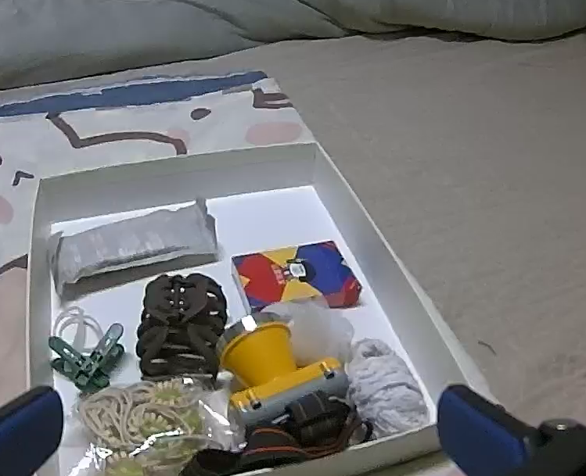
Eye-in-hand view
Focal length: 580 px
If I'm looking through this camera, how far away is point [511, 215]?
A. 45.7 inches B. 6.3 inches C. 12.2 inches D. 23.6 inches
D.
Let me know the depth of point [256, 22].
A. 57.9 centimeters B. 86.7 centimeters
B.
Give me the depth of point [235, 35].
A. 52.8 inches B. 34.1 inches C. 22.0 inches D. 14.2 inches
B.
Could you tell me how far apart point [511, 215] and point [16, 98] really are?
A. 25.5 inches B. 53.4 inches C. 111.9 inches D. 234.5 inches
A.
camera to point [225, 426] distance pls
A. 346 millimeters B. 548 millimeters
A.
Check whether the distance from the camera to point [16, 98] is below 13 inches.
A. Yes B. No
B.
